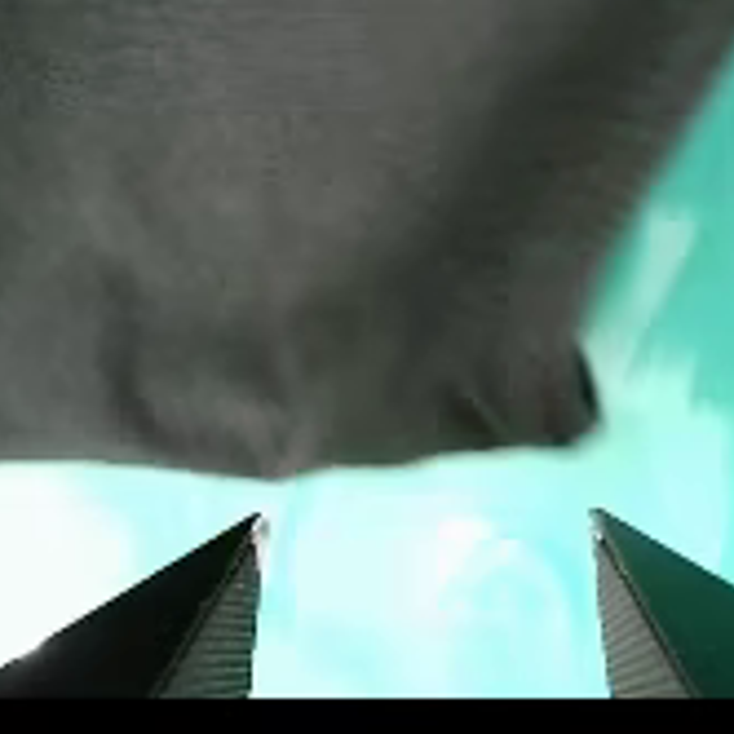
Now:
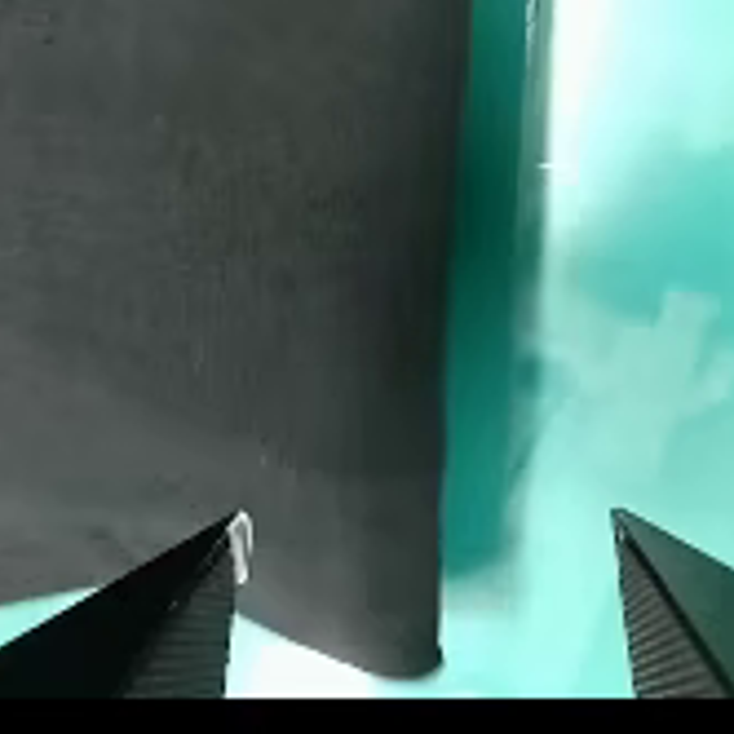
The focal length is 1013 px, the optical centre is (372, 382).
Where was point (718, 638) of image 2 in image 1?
on the gripper
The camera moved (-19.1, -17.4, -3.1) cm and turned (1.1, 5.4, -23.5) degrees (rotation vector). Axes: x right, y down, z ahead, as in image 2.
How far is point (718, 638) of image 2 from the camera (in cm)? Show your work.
Same point in image 1: it moves with the camera, so can't triangulate
Estimated depth ~ 11.8 cm
